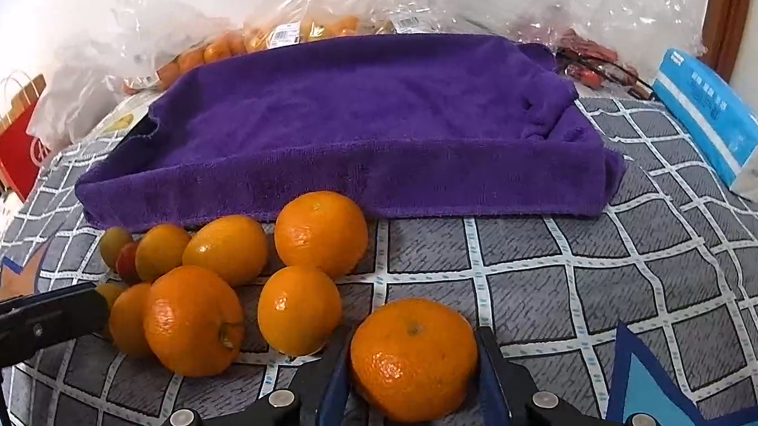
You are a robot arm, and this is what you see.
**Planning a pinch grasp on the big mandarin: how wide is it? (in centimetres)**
Just about 3.9 cm.

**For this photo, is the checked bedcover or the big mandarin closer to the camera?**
The big mandarin sits closer.

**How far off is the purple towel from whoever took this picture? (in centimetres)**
Roughly 21.9 cm from the viewpoint.

